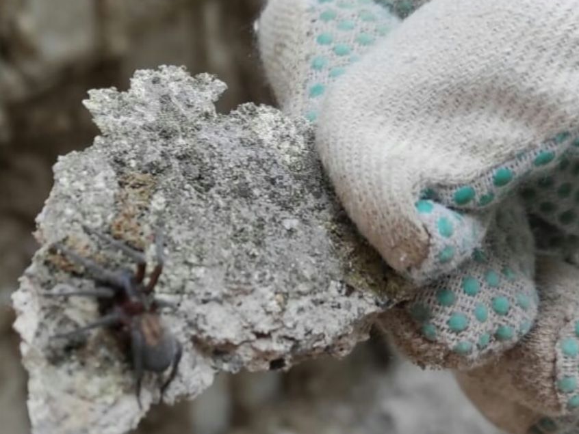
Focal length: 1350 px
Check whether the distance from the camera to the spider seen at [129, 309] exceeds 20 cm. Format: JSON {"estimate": true}
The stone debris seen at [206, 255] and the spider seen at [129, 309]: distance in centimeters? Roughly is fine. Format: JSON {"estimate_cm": 3}
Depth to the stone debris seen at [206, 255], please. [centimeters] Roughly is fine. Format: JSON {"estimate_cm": 32}
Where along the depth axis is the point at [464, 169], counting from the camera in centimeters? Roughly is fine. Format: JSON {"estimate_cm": 33}
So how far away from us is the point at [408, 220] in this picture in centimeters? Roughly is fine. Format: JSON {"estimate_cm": 32}
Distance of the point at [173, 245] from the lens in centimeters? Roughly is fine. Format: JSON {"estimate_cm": 32}
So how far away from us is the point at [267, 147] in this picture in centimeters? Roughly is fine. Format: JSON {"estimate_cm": 35}
